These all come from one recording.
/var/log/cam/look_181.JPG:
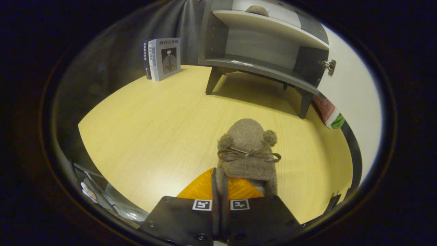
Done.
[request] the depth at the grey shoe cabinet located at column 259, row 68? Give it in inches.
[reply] 9 in
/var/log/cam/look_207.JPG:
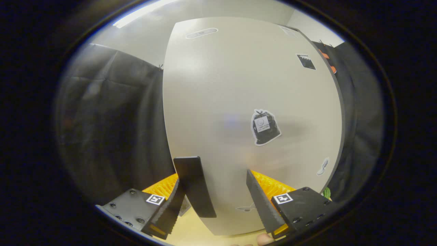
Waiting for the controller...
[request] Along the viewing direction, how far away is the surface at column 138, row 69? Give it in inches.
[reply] 21 in
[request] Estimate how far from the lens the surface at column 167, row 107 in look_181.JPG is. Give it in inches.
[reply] 11 in
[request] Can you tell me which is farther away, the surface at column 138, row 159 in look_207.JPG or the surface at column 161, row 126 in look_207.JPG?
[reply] the surface at column 161, row 126 in look_207.JPG
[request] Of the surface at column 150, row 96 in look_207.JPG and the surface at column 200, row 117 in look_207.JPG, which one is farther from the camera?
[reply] the surface at column 150, row 96 in look_207.JPG
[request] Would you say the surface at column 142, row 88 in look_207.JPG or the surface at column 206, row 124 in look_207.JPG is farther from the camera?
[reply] the surface at column 142, row 88 in look_207.JPG
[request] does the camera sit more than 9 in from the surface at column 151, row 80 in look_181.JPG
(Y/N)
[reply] Y
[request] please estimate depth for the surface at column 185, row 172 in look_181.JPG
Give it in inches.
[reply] 7 in
